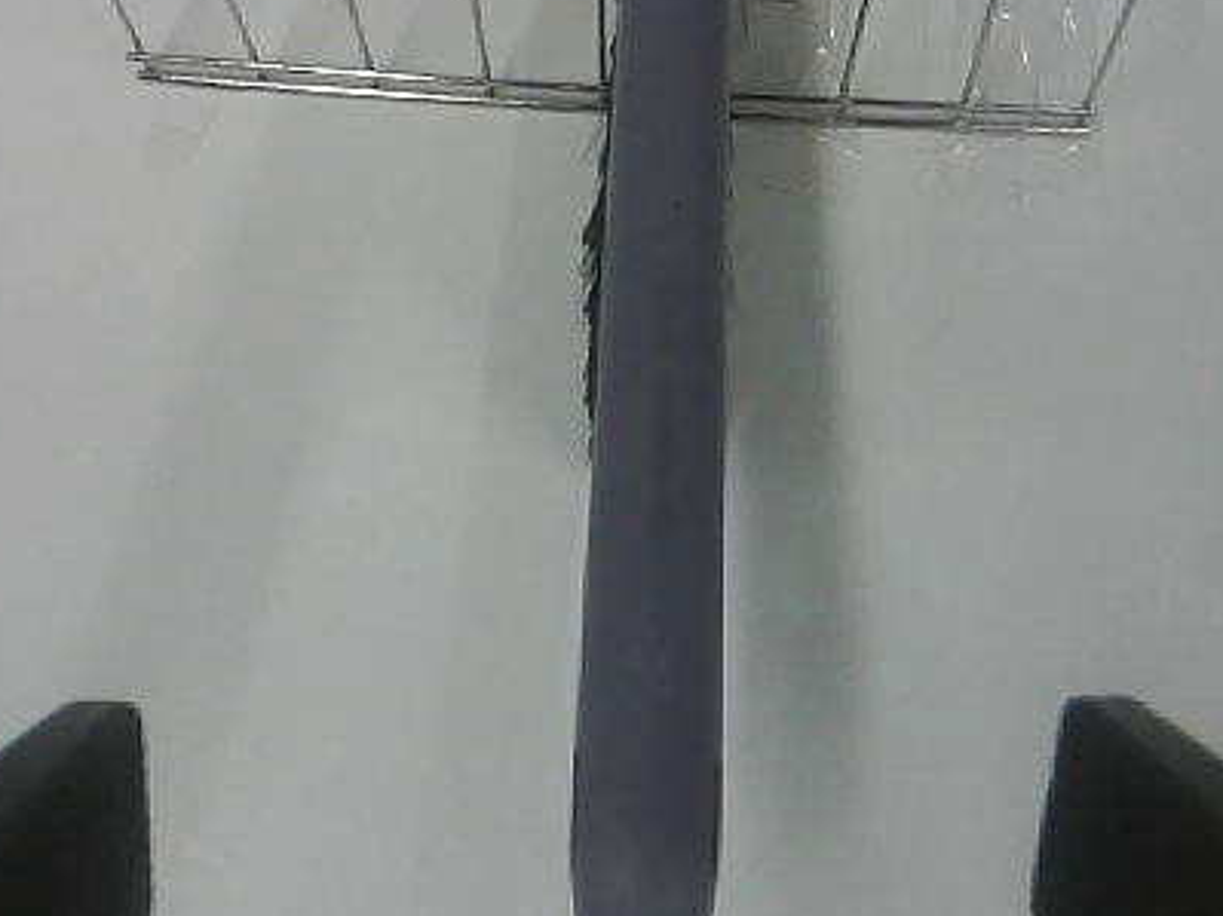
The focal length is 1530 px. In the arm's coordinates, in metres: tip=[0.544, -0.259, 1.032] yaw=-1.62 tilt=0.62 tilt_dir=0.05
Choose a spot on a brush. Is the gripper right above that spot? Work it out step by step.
Brush: at (651, 344)
Where the gripper would land: (631, 809)
Gap right in the picture ≈ 0.004 m
Gap up in the picture ≈ 0.089 m
Picture right, in the arm's axes = (cos(yaw), sin(yaw)) = (cos(-1.62), sin(-1.62)) = (-0.049, -0.999)
Picture up, in the arm's axes = (-sin(yaw), cos(yaw)) = (0.999, -0.049)
Move = gap right × picture right + gap up × picture up = 0.004 × (-0.049, -0.999) + 0.089 × (0.999, -0.049) = (0.089, -0.008) m
New position = tip + move = (0.544, -0.259) + (0.089, -0.008) = (0.633, -0.267) m
Distance to move = √(0.089² + (-0.008)²) = 0.089 m
Lined up (within 0.02 m)? 0.089 ≥ 0.02, so no
